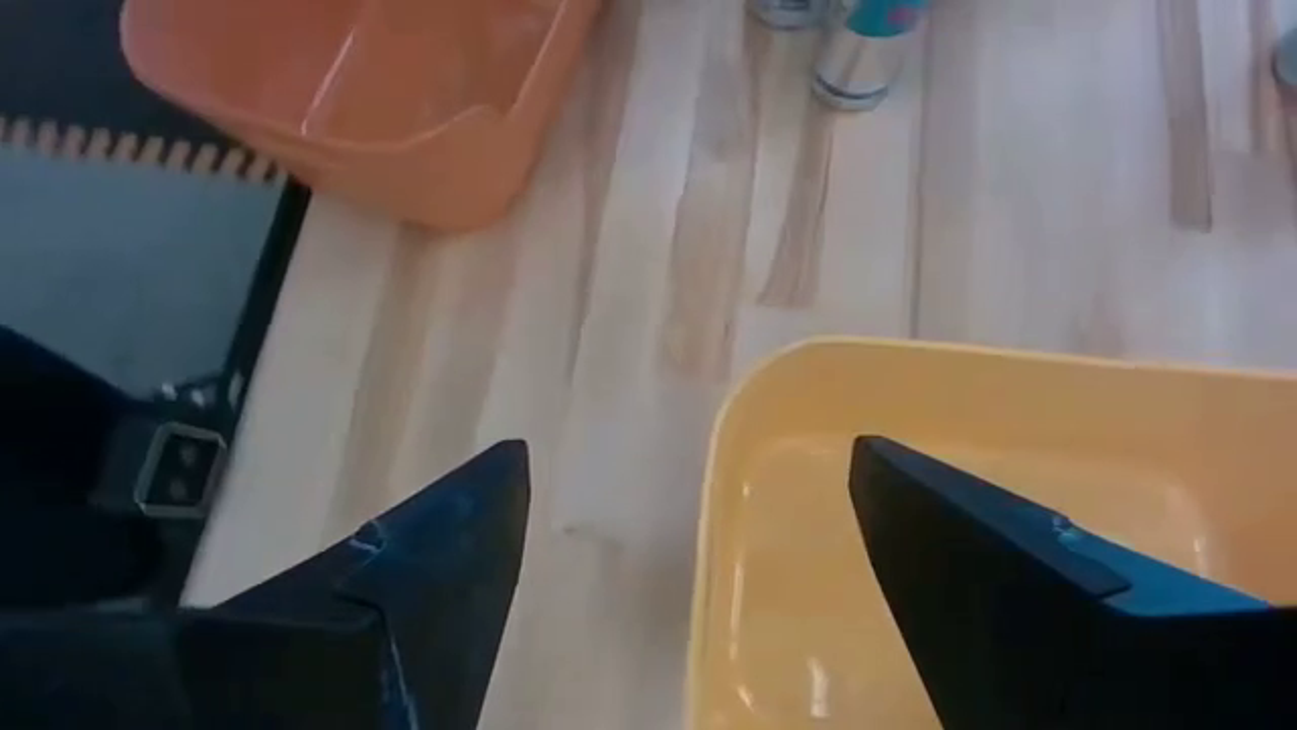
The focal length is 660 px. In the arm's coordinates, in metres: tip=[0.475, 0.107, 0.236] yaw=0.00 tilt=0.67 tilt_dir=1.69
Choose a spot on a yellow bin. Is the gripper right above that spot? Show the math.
Yellow bin: pixel (1150, 447)
Going straight down, the gripper lands at: (708, 538)
Gap right in the image: about 0.213 m
Gap up in the image: about 0.041 m
Image right, in the arm's axes = (cos(yaw), sin(yaw)) = (cos(0.00), sin(0.00)) = (1.000, 0.000)
Image up, in the arm's axes = (-sin(yaw), cos(yaw)) = (0.000, 1.000)
Move = gap right * image right + gap up * image up = 0.213 * (1.000, 0.000) + 0.041 * (0.000, 1.000) = (0.213, 0.041) m
Goal = tip + move = (0.475, 0.107) + (0.213, 0.041) = (0.688, 0.148) m
Distance to move = sqrt(0.213^2 + 0.041^2) = 0.217 m
Lined up (within 0.02 m)? 0.217 >= 0.02, so no
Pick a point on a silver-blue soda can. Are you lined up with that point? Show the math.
Silver-blue soda can: pixel (862, 53)
Going straight down, the gripper lands at: (708, 538)
Gap right in the image: about 0.091 m
Gap up in the image: about 0.257 m
Image right, in the arm's axes = (cos(yaw), sin(yaw)) = (cos(0.00), sin(0.00)) = (1.000, 0.000)
Image up, in the arm's axes = (-sin(yaw), cos(yaw)) = (0.000, 1.000)
Move = gap right * image right + gap up * image up = 0.091 * (1.000, 0.000) + 0.257 * (0.000, 1.000) = (0.091, 0.257) m
Goal = tip + move = (0.475, 0.107) + (0.091, 0.257) = (0.566, 0.364) m
Distance to move = sqrt(0.091^2 + 0.257^2) = 0.273 m
Lined up (within 0.02 m)? 0.273 >= 0.02, so no
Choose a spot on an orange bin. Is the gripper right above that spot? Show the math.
Orange bin: pixel (394, 94)
Going straight down, the gripper lands at: (708, 538)
Gap right in the image: about -0.198 m
Gap up in the image: about 0.279 m
Image right, in the arm's axes = (cos(yaw), sin(yaw)) = (cos(0.00), sin(0.00)) = (1.000, 0.000)
Image up, in the arm's axes = (-sin(yaw), cos(yaw)) = (0.000, 1.000)
Move = gap right * image right + gap up * image up = -0.198 * (1.000, 0.000) + 0.279 * (0.000, 1.000) = (-0.198, 0.279) m
Goal = tip + move = (0.475, 0.107) + (-0.198, 0.279) = (0.277, 0.386) m
Distance to move = sqrt((-0.198)^2 + 0.279^2) = 0.342 m
Lined up (within 0.02 m)? 0.342 >= 0.02, so no
